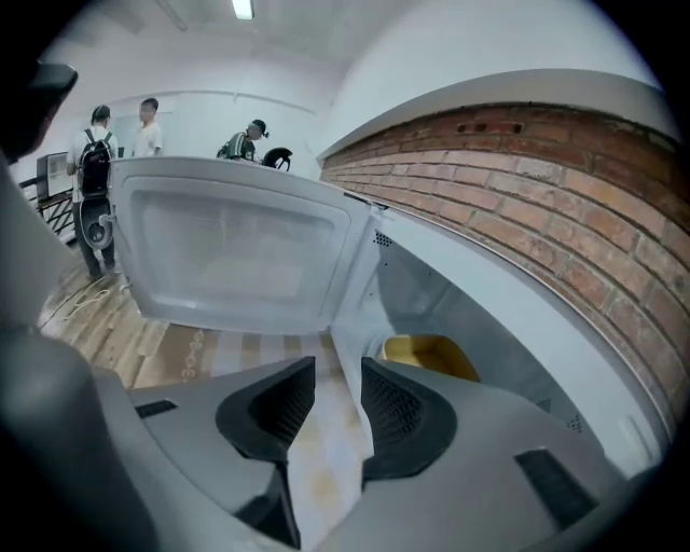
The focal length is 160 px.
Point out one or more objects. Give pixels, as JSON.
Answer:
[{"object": "yellow food container", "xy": [426, 355]}]

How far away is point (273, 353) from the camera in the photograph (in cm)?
23.4

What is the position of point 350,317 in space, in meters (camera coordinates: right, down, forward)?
(0.014, 0.076, 0.296)

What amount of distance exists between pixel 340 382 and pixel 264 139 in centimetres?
288.0

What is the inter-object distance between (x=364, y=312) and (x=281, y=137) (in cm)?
276.2

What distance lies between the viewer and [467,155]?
0.348 metres

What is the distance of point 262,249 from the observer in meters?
0.182

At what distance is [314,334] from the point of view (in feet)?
0.963

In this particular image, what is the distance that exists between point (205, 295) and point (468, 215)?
0.581 m

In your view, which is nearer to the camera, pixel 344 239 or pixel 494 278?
pixel 494 278

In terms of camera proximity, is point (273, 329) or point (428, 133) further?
point (428, 133)

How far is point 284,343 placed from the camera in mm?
256

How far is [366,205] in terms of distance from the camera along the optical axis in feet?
0.611

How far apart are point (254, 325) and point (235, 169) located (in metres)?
0.216

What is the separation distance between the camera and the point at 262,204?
0.152 metres

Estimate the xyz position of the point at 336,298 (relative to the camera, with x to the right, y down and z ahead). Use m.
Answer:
(-0.011, 0.035, 0.263)

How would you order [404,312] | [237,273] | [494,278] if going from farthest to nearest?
[404,312]
[237,273]
[494,278]

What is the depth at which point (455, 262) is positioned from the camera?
0.370 ft
